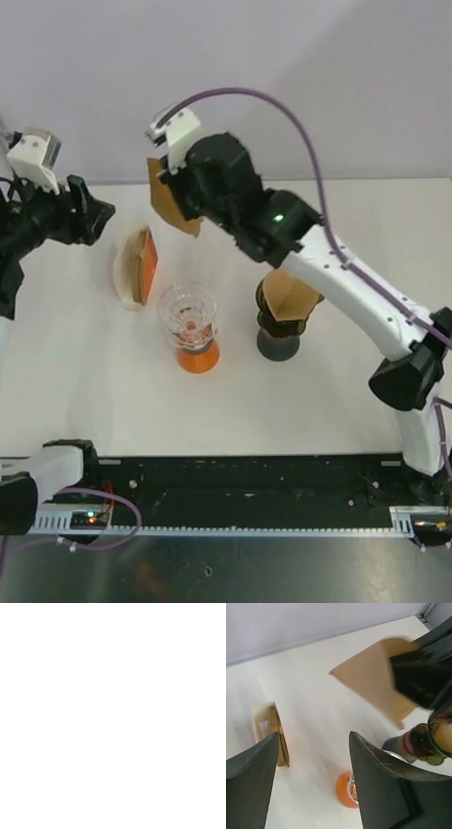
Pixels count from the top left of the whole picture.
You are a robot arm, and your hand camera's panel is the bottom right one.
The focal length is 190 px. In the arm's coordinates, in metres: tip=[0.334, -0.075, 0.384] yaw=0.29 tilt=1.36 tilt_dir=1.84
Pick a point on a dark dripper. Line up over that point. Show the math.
Dark dripper: at (422, 746)
Spot straight below the gripper: (300, 788)
Offset right in the image ≈ 0.261 m
Offset up in the image ≈ 0.073 m
Image right, in the arm's axes = (cos(yaw), sin(yaw)) = (cos(0.29), sin(0.29)) = (0.958, 0.286)
Image up, in the arm's axes = (-sin(yaw), cos(yaw)) = (-0.286, 0.958)
Move = offset right × image right + offset up × image up = 0.261 × (0.958, 0.286) + 0.073 × (-0.286, 0.958) = (0.229, 0.145) m
Target = tip + move = (0.334, -0.075) + (0.229, 0.145) = (0.563, 0.070) m
Length of the move = √(0.229² + 0.145²) = 0.271 m
Already lined up (within 0.02 m)? 0.271 ≥ 0.02, so no
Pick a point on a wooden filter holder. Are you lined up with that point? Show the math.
Wooden filter holder: at (274, 720)
Spot straight below the gripper: (300, 788)
Offset right in the image ≈ -0.067 m
Offset up in the image ≈ 0.133 m
Image right, in the arm's axes = (cos(yaw), sin(yaw)) = (cos(0.29), sin(0.29)) = (0.958, 0.286)
Image up, in the arm's axes = (-sin(yaw), cos(yaw)) = (-0.286, 0.958)
Move = offset right × image right + offset up × image up = -0.067 × (0.958, 0.286) + 0.133 × (-0.286, 0.958) = (-0.102, 0.108) m
Target = tip + move = (0.334, -0.075) + (-0.102, 0.108) = (0.232, 0.033) m
Length of the move = √((-0.102)² + 0.108²) = 0.149 m
Lined up (within 0.02 m)? 0.149 ≥ 0.02, so no
